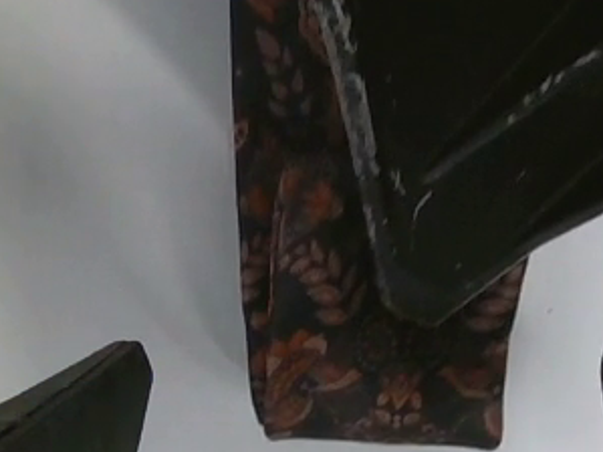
camera depth of the spot at x=307, y=340: 15 cm
greater camera distance (the spot at x=91, y=289, the spot at x=466, y=116): the spot at x=91, y=289
sensor-to-spot at x=57, y=335 distance: 19 cm
measured depth of the spot at x=468, y=342: 15 cm
depth reading for the spot at x=382, y=386: 15 cm
the spot at x=434, y=327 distance from viewpoint: 15 cm
distance from the spot at x=468, y=342 to the spot at x=57, y=335: 10 cm
